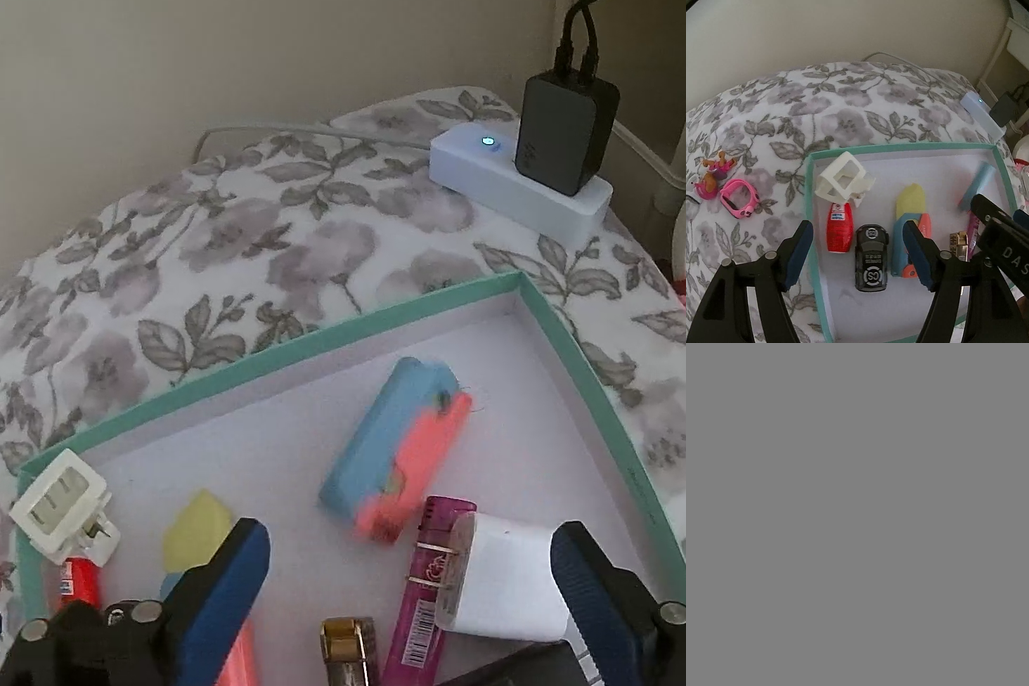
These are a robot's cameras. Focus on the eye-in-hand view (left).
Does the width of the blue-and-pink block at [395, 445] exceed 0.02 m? Yep
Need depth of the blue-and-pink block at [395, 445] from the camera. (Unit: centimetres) 17.1 cm
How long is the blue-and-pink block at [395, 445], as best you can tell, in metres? 0.077 m
